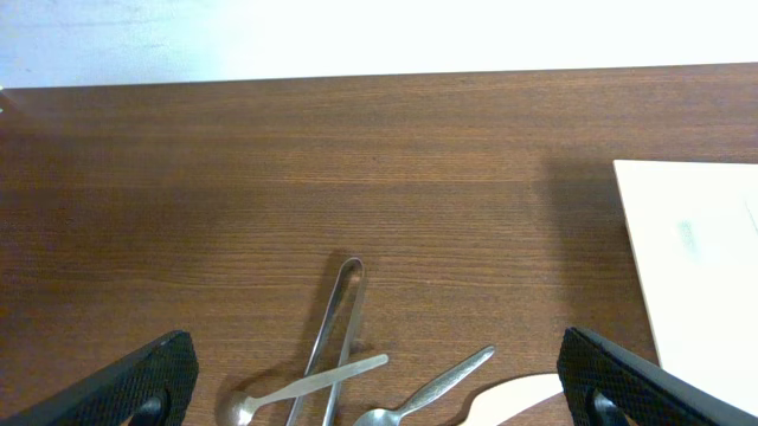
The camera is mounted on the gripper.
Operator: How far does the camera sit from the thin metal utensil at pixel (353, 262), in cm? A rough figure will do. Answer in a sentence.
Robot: The thin metal utensil at pixel (353, 262) lies at roughly 34 centimeters from the camera.
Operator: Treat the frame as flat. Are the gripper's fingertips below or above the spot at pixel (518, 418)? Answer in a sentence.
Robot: The gripper's fingertips appear above the spot at pixel (518, 418) in the frame.
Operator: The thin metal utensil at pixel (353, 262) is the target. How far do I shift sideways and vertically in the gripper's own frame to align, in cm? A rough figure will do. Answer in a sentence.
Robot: The in-plane displacement from the gripper axis to the thin metal utensil at pixel (353, 262) amounts to 2 centimeters left and 12 centimeters down.
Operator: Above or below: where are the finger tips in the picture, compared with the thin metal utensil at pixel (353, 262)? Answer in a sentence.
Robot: In the picture, the finger tips are below the thin metal utensil at pixel (353, 262).
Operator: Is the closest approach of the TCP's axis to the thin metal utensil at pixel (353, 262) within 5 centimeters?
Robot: No
